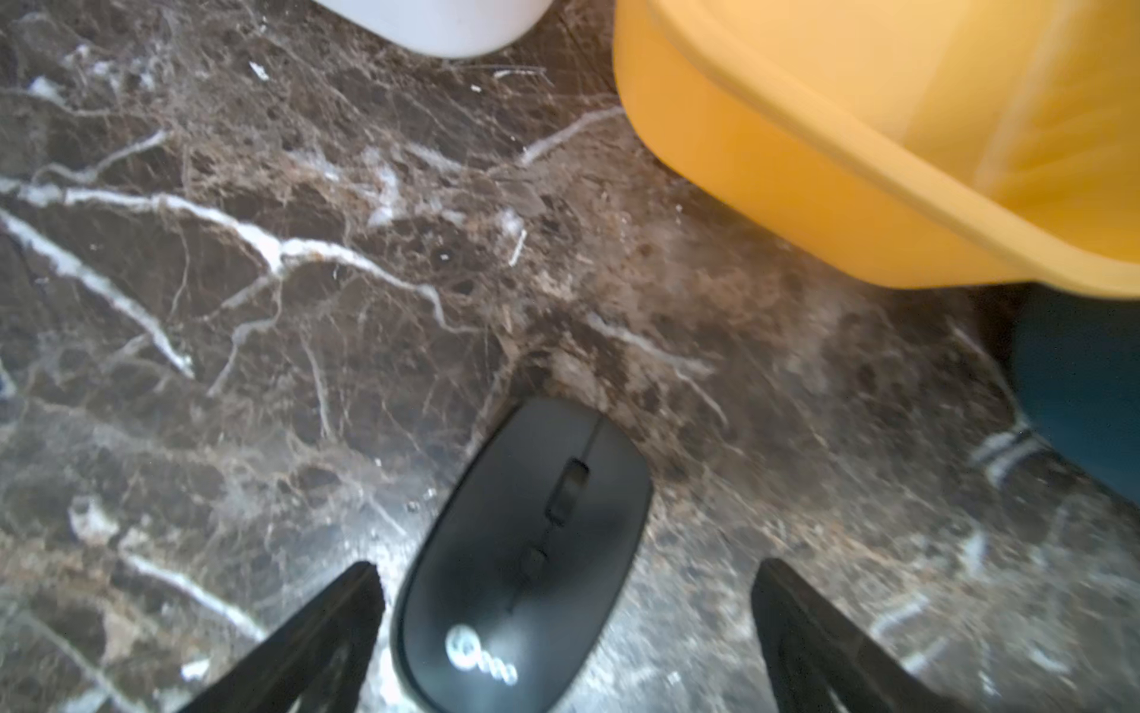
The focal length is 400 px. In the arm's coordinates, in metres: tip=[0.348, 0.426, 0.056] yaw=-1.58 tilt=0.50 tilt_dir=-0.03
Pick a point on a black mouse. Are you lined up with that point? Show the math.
Black mouse: pixel (512, 585)
Spot straight below the gripper: (567, 529)
Offset right in the image ≈ -0.017 m
Offset up in the image ≈ -0.017 m
Image right, in the arm's axes = (cos(yaw), sin(yaw)) = (cos(-1.58), sin(-1.58)) = (-0.009, -1.000)
Image up, in the arm's axes = (-sin(yaw), cos(yaw)) = (1.000, -0.009)
Move = offset right × image right + offset up × image up = -0.017 × (-0.009, -1.000) + (-0.017) × (1.000, -0.009) = (-0.017, 0.017) m
Target = tip + move = (0.348, 0.426) + (-0.017, 0.017) = (0.331, 0.443) m
Length of the move = √((-0.017)² + 0.017²) = 0.024 m
Lined up (within 0.02 m)? 0.024 ≥ 0.02, so no
